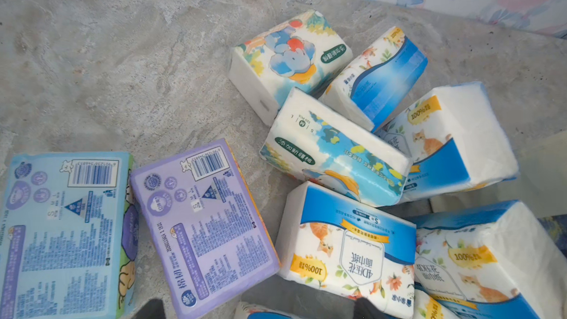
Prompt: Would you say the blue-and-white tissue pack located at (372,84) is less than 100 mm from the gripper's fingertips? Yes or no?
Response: no

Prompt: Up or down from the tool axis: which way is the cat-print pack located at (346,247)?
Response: down

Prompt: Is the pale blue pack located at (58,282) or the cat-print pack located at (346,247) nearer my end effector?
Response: cat-print pack

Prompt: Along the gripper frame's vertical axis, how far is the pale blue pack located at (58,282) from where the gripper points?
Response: down 70 mm

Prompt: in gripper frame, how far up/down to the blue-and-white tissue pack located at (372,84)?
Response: up 44 mm

